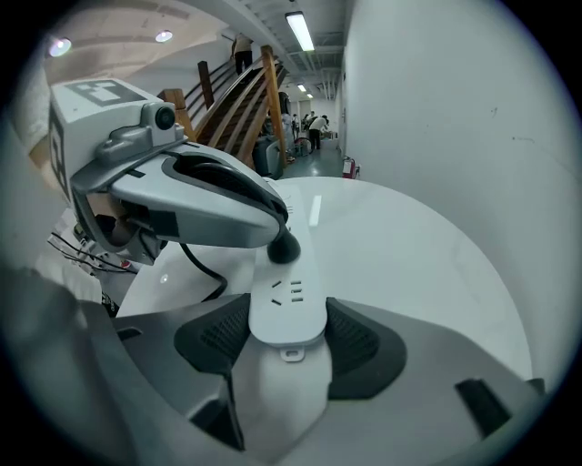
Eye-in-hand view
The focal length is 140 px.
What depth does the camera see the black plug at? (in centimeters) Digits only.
10.7
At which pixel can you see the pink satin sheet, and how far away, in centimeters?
Not in this picture.
